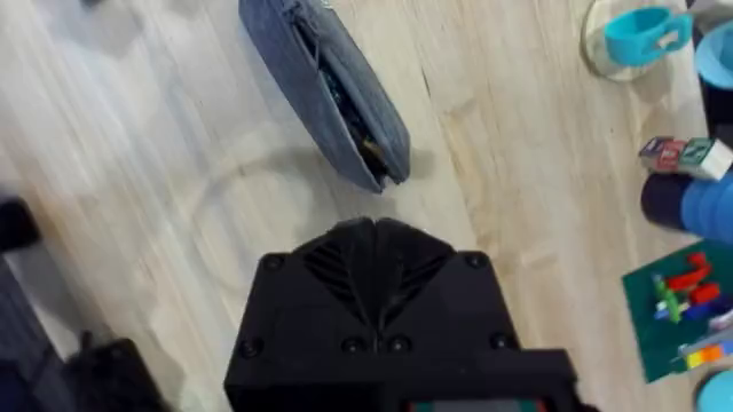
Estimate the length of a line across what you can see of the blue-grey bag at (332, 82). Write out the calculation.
Actual span ≈ 7.9 cm
Edges: (293, 108), (366, 61)
Span in pixels = √((366 − 293)² + (108 − 61)²) = 87 px
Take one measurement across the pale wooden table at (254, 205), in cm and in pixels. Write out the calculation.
Actual span ≈ 65.5 cm
Edges: (30, 205), (637, 205)
Span in pixels = 637 − 30 = 607 px
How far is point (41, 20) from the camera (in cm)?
37.5
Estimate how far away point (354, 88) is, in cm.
33.3
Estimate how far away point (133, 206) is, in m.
0.413
